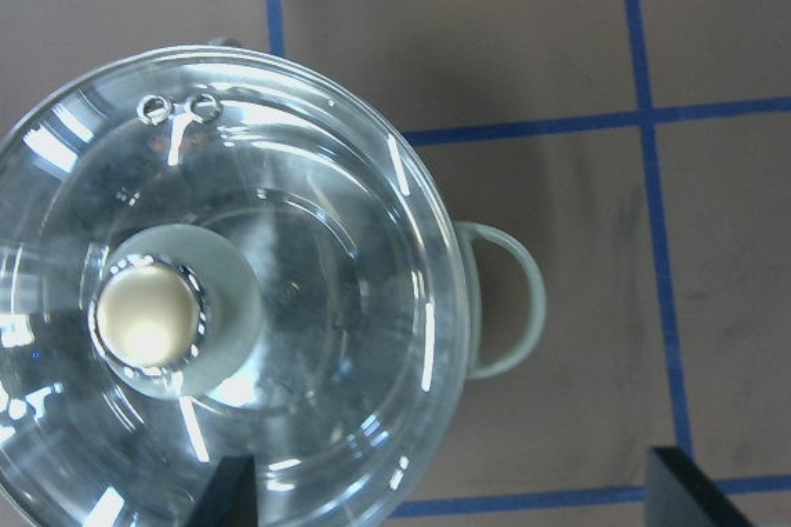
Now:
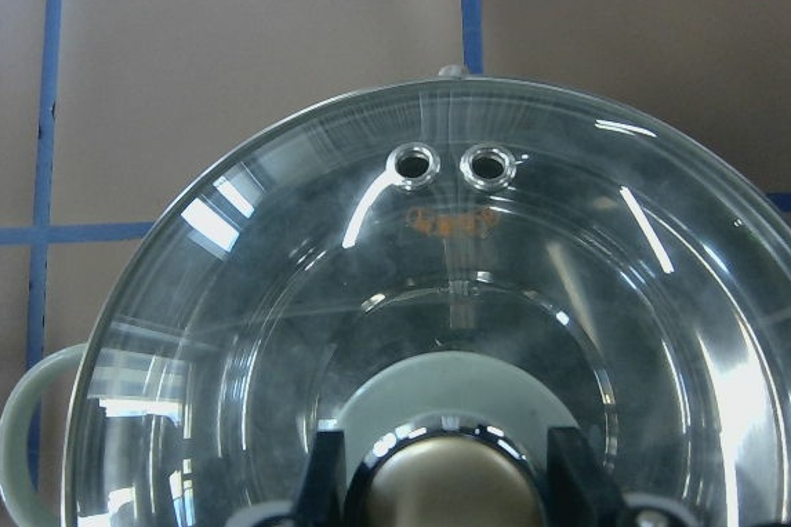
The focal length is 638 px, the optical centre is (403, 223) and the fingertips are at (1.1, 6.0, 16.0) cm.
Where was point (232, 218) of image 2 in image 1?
[43, 160]
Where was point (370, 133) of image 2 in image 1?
[127, 91]
